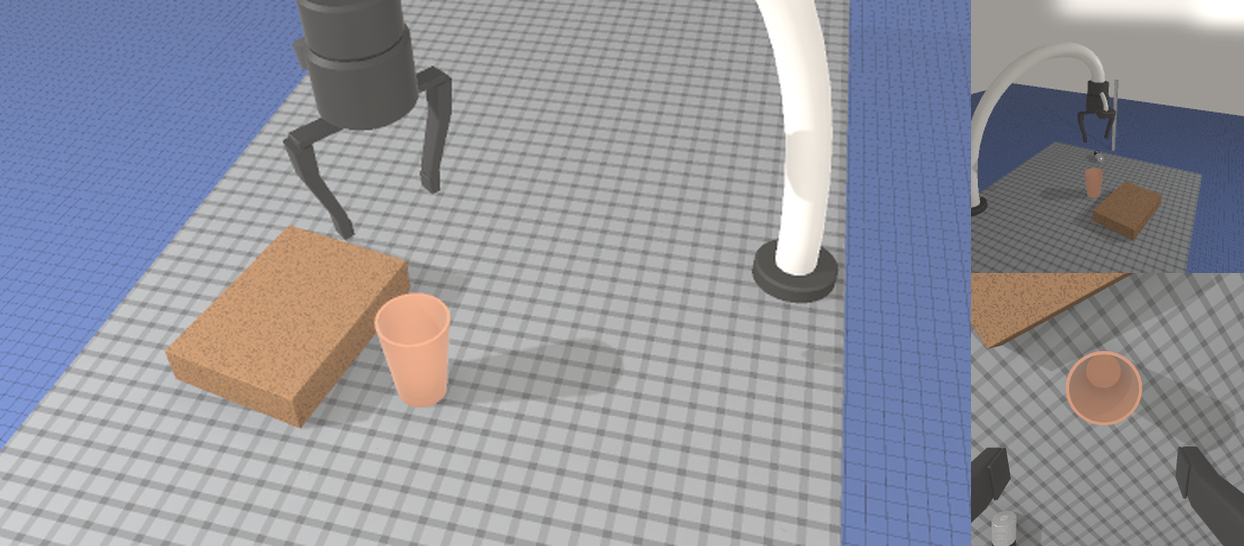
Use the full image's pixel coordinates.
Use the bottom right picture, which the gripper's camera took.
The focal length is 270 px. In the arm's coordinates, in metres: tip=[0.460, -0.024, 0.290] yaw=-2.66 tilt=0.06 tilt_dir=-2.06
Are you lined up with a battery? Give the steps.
Battery: at (1004, 529)
Where the gripper would land: (1098, 371)
Gap right in the image ~ -0.136 m
Gap up in the image ~ -0.215 m
Image right, in the arm's axes = (cos(yaw), sin(yaw)) = (cos(-2.66), sin(-2.66)) = (-0.886, -0.463)
Image up, in the arm's axes = (-sin(yaw), cos(yaw)) = (0.463, -0.886)
Move = gap right * image right + gap up * image up = -0.136 * (-0.886, -0.463) + (-0.215) * (0.463, -0.886) = (0.021, 0.253) m
Goal = tip + move = (0.460, -0.024) + (0.021, 0.253) = (0.481, 0.229) m
Distance to move = sqrt(0.021**2 + 0.253**2) = 0.254 m
Lined up (within 0.02 m)? 0.254 >= 0.02, so no
